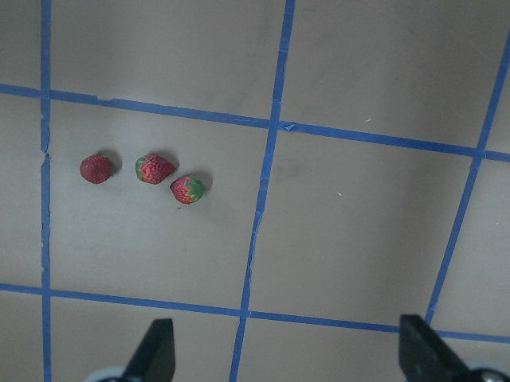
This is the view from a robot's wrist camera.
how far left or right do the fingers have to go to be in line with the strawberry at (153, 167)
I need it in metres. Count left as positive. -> 0.121
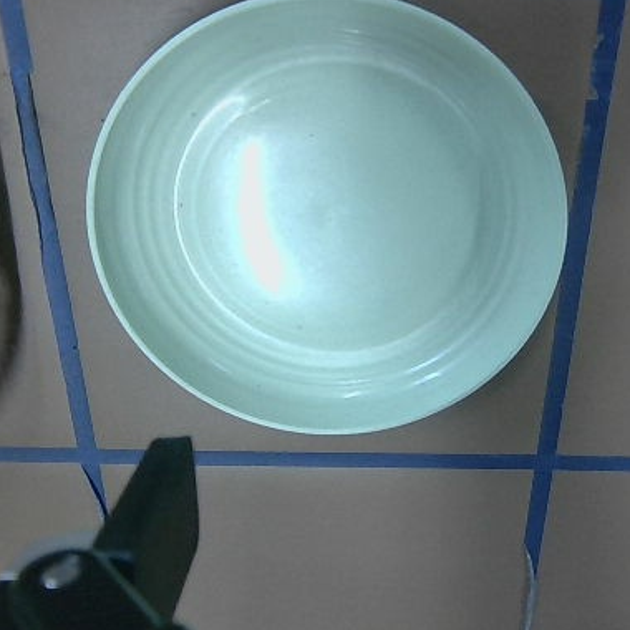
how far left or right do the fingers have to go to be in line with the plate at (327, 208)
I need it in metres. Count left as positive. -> 0.034
